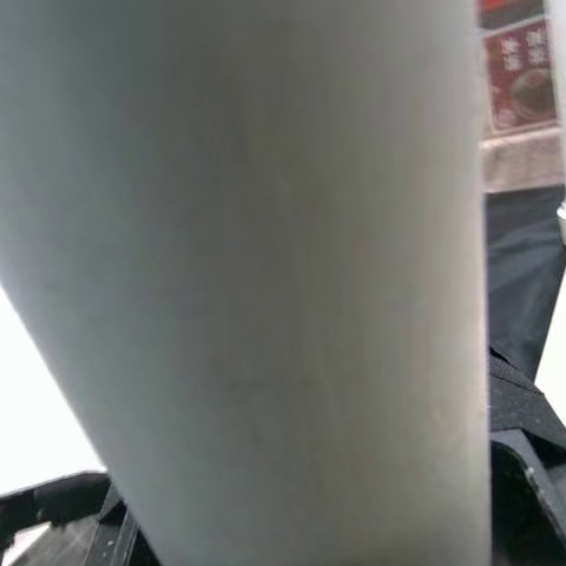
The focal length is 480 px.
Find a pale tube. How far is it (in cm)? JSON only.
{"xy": [250, 258], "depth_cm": 4.5}
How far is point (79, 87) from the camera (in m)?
0.039
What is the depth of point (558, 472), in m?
0.064
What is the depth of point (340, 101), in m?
0.042
